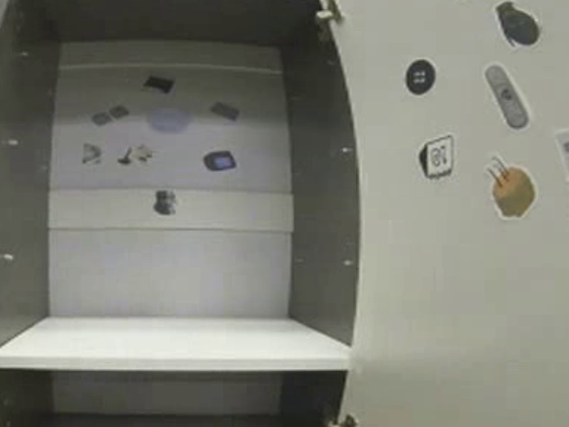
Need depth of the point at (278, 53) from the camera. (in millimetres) 853 millimetres
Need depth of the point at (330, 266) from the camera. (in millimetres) 603 millimetres
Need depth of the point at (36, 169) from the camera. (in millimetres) 595 millimetres
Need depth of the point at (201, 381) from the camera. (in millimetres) 755 millimetres
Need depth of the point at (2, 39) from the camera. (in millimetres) 415 millimetres
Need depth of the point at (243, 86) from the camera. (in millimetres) 825 millimetres
